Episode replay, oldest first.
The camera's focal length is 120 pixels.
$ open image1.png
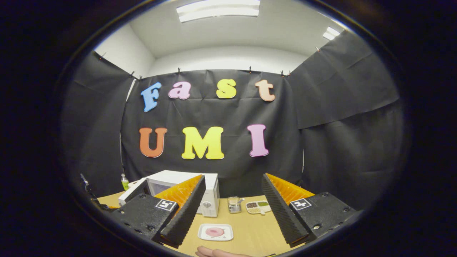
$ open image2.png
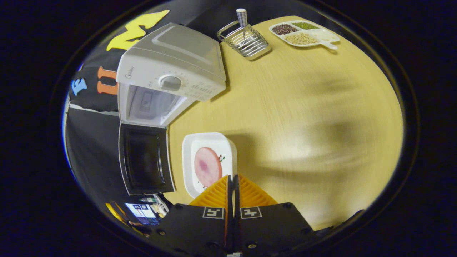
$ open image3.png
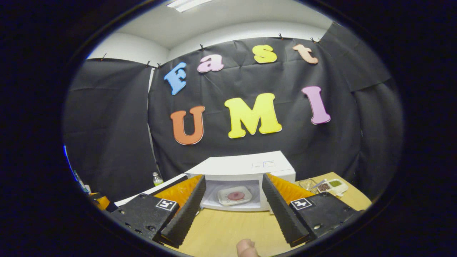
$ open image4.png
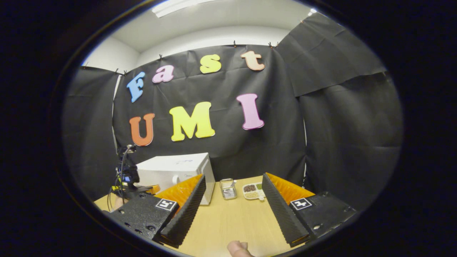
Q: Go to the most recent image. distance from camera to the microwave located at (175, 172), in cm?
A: 43.6
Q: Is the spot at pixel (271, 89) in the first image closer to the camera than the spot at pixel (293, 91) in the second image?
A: No
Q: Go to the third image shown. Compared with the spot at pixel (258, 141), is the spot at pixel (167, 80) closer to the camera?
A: No
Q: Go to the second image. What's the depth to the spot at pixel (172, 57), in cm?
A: 14.7
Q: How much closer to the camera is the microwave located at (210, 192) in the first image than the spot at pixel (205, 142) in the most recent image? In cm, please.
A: 36.3
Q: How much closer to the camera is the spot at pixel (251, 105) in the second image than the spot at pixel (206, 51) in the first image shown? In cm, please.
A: 134.6
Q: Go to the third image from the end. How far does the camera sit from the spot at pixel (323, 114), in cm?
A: 13.0
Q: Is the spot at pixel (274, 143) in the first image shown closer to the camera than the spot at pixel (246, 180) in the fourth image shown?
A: No
